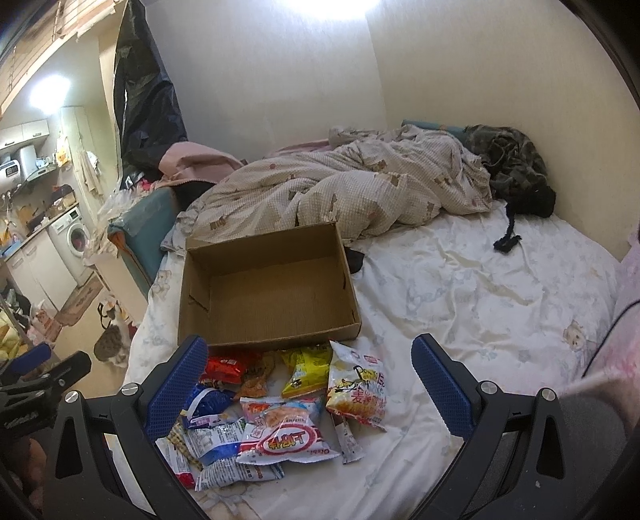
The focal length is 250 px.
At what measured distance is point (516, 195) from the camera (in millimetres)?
607

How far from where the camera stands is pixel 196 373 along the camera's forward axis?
0.311 ft

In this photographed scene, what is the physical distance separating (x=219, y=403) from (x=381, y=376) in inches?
9.43

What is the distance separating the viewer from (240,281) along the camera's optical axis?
493 mm

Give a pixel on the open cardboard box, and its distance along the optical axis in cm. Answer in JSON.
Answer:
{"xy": [268, 280], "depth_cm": 48.5}

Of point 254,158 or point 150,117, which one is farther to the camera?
point 254,158

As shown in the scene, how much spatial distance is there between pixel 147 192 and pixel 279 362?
1.03m

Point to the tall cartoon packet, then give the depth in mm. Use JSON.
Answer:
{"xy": [357, 386], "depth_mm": 264}

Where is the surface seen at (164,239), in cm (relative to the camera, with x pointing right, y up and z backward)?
(-55.1, 10.2, -81.6)

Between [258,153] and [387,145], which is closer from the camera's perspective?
[387,145]

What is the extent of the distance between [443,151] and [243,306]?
2.419 ft

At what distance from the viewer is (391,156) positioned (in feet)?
2.26

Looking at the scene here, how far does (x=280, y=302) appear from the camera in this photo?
17.98 inches

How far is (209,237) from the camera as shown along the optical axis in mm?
801

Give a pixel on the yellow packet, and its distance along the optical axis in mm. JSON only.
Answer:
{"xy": [306, 370], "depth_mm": 307}

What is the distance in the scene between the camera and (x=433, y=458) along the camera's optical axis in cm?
20.0

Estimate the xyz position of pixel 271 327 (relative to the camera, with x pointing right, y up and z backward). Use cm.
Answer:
(-6.9, -11.0, -43.0)

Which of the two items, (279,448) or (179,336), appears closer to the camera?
(279,448)

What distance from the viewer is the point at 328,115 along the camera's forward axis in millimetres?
1576

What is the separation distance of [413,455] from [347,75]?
80.60 inches
